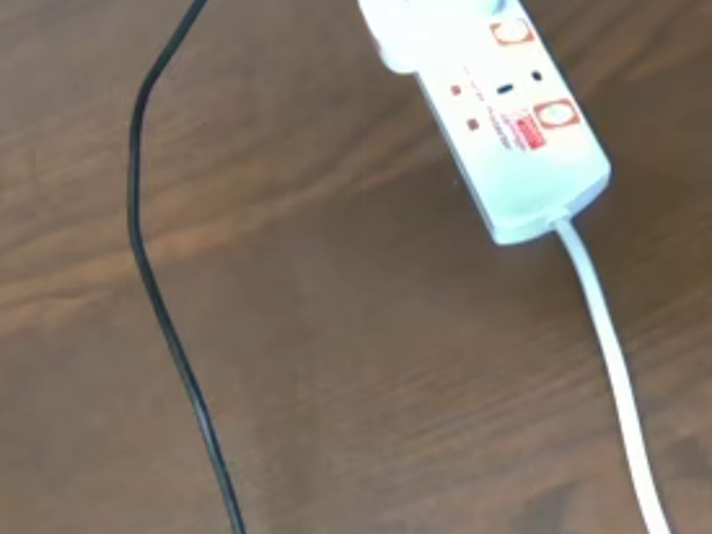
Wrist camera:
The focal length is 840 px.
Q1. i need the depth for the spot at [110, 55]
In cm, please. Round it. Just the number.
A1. 53

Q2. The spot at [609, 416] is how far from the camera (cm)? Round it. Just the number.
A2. 38

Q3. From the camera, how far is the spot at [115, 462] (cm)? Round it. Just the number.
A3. 42

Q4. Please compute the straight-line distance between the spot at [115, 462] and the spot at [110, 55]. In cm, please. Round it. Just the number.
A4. 25

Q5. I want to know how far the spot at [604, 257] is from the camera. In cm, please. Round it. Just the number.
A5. 41

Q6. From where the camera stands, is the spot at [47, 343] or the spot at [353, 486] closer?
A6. spot at [353, 486]

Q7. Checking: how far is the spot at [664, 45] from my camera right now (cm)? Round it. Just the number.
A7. 45

